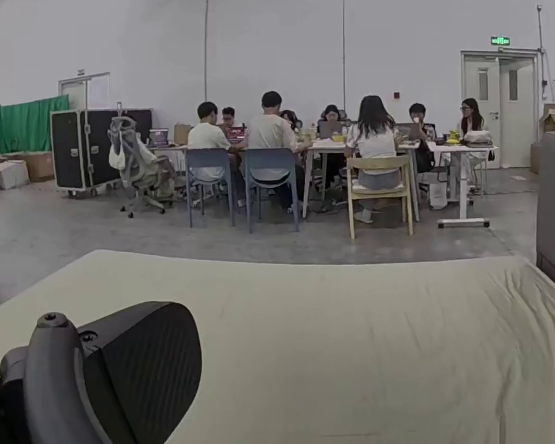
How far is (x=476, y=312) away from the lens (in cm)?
91.7

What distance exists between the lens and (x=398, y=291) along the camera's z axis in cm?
113.2

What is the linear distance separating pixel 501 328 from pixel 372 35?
567.6cm

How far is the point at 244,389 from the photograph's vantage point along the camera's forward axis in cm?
79.2

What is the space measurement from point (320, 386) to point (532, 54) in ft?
21.727

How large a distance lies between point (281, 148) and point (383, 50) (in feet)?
11.358

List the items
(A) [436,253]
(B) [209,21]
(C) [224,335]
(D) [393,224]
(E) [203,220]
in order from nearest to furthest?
(C) [224,335] < (A) [436,253] < (D) [393,224] < (E) [203,220] < (B) [209,21]

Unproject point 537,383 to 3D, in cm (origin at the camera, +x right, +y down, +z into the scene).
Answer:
(52.4, 40.1, 58.9)

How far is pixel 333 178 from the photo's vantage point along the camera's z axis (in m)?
4.653

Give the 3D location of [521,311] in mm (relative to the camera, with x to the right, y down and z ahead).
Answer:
(682, 305, 849)

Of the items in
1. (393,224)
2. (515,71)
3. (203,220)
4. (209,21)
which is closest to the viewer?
(393,224)

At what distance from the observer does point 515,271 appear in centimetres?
107.3

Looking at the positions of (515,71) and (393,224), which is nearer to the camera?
(393,224)

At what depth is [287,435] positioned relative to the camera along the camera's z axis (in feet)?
2.120

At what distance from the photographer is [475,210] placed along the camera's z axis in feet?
11.294

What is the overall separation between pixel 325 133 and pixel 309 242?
5.951 ft

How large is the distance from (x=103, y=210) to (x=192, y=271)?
3.726m

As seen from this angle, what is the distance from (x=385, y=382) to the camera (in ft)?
2.451

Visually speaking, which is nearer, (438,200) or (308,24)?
(438,200)

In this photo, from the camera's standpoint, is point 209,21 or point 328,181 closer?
point 328,181

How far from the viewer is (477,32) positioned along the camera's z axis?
4.701 metres

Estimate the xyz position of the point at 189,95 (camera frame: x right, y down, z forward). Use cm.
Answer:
(-176.7, -224.4, 633.5)

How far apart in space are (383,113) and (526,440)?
2.779 meters
